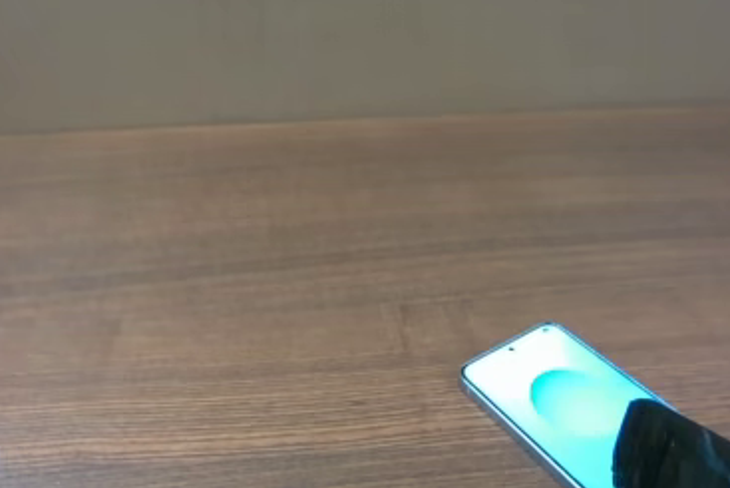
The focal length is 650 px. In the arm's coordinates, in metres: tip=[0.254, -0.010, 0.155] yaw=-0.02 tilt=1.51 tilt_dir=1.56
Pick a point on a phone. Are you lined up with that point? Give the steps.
Phone: pixel (546, 385)
Spot straight below the gripper: below the image
Offset right in the image ~ 0.109 m
Offset up in the image ~ 0.163 m
Image right, in the arm's axes = (cos(yaw), sin(yaw)) = (cos(-0.02), sin(-0.02)) = (1.000, -0.020)
Image up, in the arm's axes = (-sin(yaw), cos(yaw)) = (0.020, 1.000)
Move = offset right * image right + offset up * image up = 0.109 * (1.000, -0.020) + 0.163 * (0.020, 1.000) = (0.112, 0.161) m
Goal = tip + move = (0.254, -0.010) + (0.112, 0.161) = (0.366, 0.151) m
Length of the move = sqrt(0.112**2 + 0.161**2) = 0.196 m
Lined up (within 0.02 m)? 0.196 >= 0.02, so no
